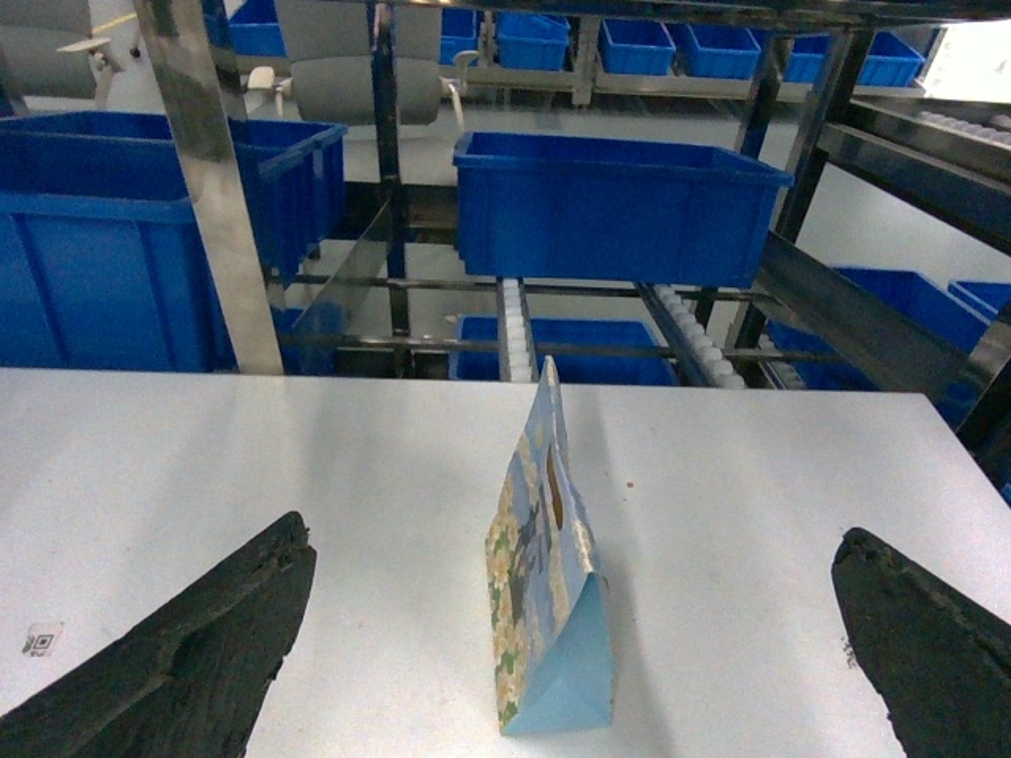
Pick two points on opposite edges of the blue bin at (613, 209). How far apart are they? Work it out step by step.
Actual size: about 44.4 cm
Endpoints: (458, 202), (769, 217)
Apparent size = sqrt((769 - 458)^2 + (217 - 202)^2) = 311 px
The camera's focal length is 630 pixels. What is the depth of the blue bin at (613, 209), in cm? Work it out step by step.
Distance = focal length * actual size / apparent size = 630 * 44.4 / 311 = 89.9 cm
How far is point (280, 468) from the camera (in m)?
0.450
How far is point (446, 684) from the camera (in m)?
0.335
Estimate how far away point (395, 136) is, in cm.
107.1
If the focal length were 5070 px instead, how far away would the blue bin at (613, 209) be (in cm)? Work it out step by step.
Distance = focal length * actual size / apparent size = 5070 * 44.4 / 311 = 723.8 cm
